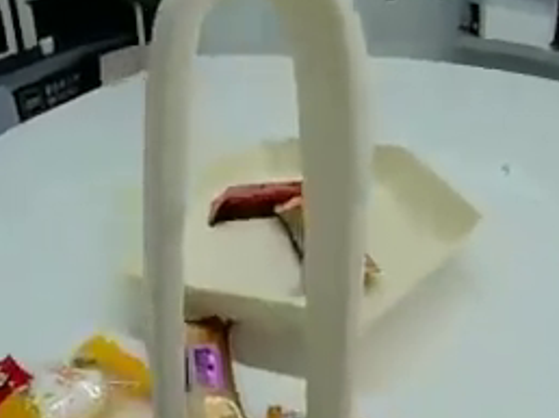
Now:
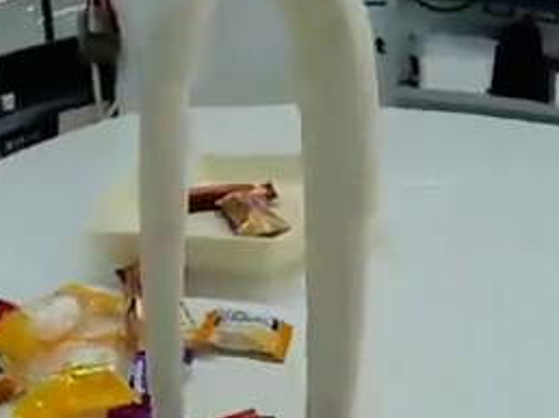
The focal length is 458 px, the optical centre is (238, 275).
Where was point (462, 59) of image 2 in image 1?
[524, 11]
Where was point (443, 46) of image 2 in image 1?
out of view
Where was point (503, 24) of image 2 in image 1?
out of view
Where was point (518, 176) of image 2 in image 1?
out of view
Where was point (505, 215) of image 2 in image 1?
out of view
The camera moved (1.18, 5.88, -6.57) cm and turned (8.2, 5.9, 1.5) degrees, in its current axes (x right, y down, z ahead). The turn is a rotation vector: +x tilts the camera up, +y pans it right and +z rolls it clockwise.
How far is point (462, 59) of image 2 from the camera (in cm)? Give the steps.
Match in image 1: (524, 11)
Lens distortion: too large to triangulate
Depth ~ 176.0 cm
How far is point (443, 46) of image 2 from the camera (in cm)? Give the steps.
Match in image 1: out of view, so can't triangulate
Depth ~ 180.8 cm
